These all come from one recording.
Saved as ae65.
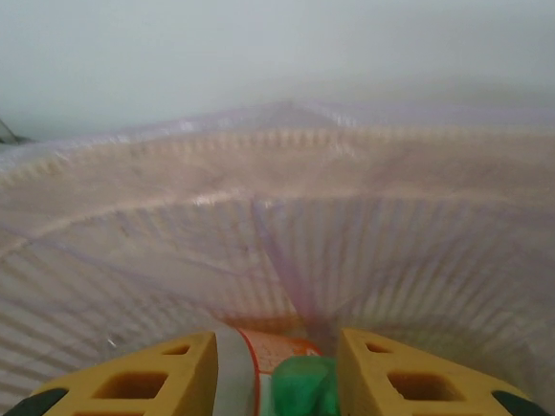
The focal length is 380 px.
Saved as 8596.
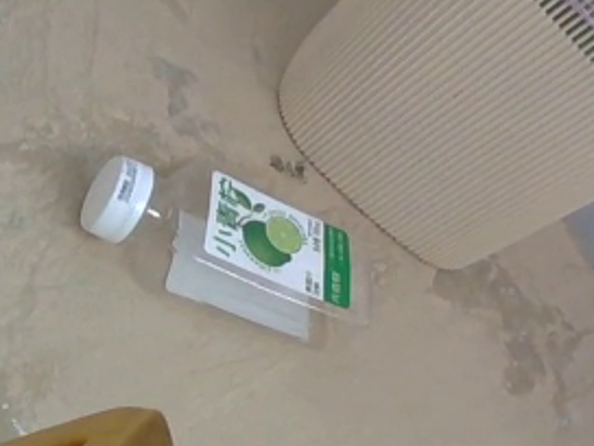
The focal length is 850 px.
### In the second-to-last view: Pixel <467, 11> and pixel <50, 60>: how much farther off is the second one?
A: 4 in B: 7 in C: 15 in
B

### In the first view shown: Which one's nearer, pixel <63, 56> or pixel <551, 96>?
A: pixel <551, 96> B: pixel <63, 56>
A

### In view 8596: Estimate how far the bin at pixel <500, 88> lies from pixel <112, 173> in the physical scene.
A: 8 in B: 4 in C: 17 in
A

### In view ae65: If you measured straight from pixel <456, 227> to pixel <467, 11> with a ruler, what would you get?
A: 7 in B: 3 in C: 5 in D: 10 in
D

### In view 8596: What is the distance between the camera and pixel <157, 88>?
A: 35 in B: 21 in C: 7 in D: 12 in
B

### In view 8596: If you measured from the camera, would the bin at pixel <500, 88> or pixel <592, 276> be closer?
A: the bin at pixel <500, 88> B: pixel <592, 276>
A

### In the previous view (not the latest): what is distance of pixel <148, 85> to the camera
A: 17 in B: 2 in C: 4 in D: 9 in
A

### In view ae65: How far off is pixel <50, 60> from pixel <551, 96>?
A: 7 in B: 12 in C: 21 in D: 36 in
C

